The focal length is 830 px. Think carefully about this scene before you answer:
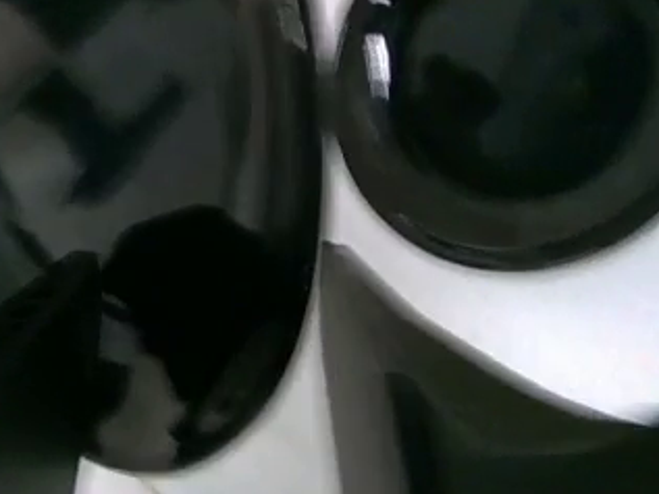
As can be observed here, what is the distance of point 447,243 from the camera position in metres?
0.314

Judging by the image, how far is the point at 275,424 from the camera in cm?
36.7

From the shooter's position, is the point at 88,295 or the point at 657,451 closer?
the point at 657,451

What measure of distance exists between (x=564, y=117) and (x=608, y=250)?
0.169 ft

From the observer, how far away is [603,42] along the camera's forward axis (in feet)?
0.981

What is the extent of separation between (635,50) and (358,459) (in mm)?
236

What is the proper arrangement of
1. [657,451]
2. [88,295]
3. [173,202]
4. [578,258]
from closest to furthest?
[657,451] < [88,295] < [173,202] < [578,258]

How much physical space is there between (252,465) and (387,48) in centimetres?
19.1

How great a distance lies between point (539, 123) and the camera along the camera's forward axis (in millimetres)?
310

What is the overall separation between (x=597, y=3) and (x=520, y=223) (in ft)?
0.277

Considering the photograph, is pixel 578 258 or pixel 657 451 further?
pixel 578 258

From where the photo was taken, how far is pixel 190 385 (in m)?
0.153

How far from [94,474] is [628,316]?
26.6 centimetres

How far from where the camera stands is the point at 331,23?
0.363 metres

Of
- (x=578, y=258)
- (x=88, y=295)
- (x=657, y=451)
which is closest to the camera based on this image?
(x=657, y=451)

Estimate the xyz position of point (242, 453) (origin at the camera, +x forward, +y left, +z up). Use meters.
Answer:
(0.375, 0.040, -0.091)

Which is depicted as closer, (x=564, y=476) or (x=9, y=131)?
(x=564, y=476)

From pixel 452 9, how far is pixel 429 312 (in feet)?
0.399

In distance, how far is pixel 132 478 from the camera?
404 millimetres

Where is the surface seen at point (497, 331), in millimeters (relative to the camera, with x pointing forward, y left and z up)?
(321, -62, -31)

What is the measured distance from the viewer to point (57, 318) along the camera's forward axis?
108 millimetres

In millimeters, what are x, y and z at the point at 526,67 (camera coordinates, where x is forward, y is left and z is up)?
(314, -74, 68)

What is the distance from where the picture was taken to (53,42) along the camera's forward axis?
16.0 cm
